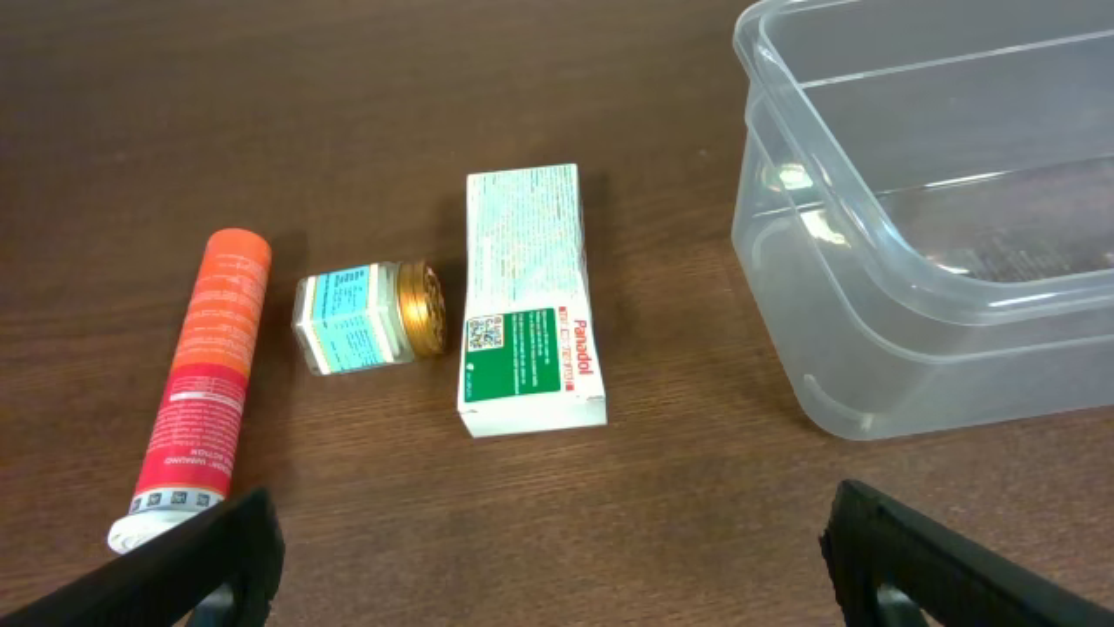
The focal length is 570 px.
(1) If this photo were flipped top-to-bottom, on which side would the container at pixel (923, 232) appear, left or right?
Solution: Right.
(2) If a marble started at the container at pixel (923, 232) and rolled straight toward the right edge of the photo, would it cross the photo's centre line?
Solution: No.
